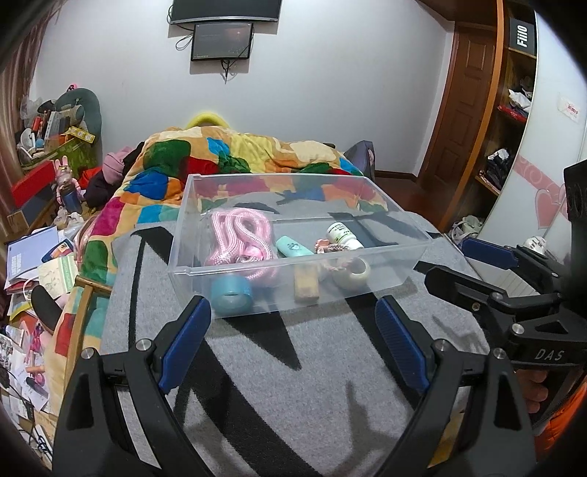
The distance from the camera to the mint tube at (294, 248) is 0.259 m.
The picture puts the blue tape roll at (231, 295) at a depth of 0.169 m.
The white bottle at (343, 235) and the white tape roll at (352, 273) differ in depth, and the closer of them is the white tape roll.
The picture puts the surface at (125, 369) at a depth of 0.050 m.
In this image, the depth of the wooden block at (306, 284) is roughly 0.190 m.
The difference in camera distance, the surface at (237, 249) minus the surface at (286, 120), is -1.372 m.
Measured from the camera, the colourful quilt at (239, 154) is 0.780 m away.
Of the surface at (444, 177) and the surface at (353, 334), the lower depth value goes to the surface at (353, 334).
